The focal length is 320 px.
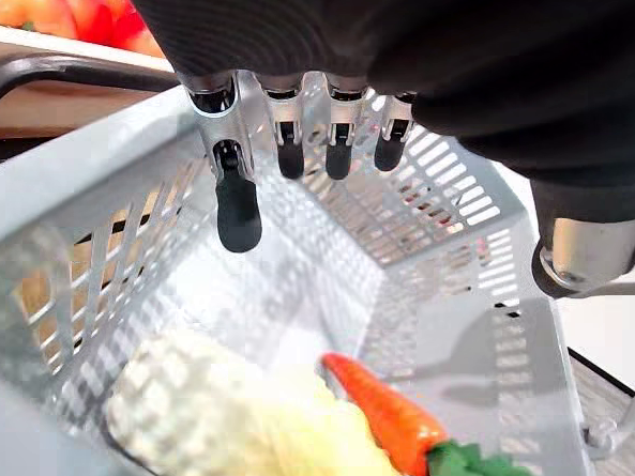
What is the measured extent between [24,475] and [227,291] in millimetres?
236

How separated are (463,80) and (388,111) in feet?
0.379

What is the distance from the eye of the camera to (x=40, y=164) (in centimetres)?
9.3

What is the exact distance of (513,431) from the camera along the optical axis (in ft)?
0.676

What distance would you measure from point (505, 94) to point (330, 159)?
0.144m

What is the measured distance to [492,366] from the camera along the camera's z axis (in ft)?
0.823

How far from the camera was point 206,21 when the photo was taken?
0.220 ft

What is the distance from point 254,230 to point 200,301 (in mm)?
182

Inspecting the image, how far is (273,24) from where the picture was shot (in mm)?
66

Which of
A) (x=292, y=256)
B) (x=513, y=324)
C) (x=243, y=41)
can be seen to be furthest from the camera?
(x=292, y=256)

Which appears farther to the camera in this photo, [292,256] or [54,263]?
[292,256]

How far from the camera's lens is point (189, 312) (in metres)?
0.275

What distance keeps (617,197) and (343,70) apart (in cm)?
7.9

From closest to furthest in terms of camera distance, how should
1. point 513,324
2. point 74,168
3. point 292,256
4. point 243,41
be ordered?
1. point 243,41
2. point 74,168
3. point 513,324
4. point 292,256

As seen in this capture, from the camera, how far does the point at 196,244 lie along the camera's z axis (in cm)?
30.2

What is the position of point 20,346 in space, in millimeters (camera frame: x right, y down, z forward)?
(-115, 42, 125)

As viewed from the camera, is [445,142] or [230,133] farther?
[445,142]

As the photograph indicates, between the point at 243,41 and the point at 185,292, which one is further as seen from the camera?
the point at 185,292

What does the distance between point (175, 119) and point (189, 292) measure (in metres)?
0.189

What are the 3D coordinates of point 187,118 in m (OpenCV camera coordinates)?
(-0.051, -0.047, 0.131)

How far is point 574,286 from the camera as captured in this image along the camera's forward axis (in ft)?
0.423

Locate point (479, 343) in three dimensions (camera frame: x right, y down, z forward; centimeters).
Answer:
(13.9, 9.1, 27.3)

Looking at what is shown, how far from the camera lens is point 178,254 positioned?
287 mm
